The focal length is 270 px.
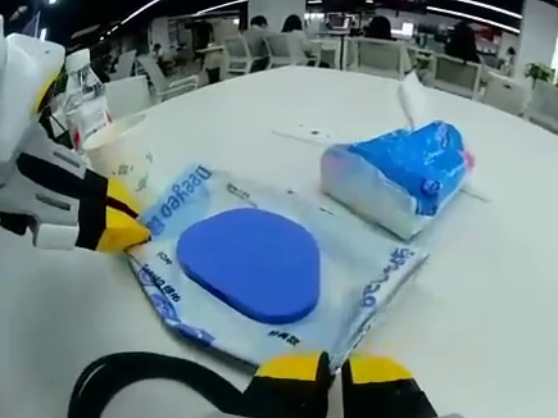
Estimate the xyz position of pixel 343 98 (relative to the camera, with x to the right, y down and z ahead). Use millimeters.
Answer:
(129, -242, 542)

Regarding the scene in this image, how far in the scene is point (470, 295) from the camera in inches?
5.73

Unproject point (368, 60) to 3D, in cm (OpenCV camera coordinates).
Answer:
(79.3, -145.8, 225.1)

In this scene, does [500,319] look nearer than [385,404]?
No

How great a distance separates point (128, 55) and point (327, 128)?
8.426ft

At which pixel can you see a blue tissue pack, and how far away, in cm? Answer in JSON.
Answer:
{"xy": [403, 176], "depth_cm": 18.6}

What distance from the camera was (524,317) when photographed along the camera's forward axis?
120mm

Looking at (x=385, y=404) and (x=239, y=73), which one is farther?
(x=239, y=73)

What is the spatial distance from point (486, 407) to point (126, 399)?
206 millimetres

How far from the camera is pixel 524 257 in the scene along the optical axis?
0.532ft

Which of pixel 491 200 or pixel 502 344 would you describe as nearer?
pixel 502 344

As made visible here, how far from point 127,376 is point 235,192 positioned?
0.553 feet

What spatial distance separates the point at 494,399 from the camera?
3.38 inches

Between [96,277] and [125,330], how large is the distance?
0.069 m

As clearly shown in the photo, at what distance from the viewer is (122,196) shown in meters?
0.202

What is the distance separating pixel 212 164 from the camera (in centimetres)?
31.9

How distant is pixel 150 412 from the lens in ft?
0.353

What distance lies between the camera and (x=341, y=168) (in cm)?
22.6

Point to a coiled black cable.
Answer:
(139, 413)
